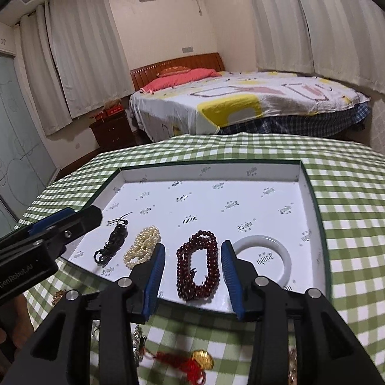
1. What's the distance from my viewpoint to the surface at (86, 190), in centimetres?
38.7 cm.
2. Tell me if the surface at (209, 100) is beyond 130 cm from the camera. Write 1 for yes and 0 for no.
0
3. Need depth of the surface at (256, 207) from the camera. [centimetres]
22.5 cm.
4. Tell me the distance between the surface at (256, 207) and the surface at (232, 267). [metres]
0.150 m.
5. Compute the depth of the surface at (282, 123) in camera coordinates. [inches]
22.8 in.
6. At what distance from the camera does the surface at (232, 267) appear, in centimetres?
9.0 cm.
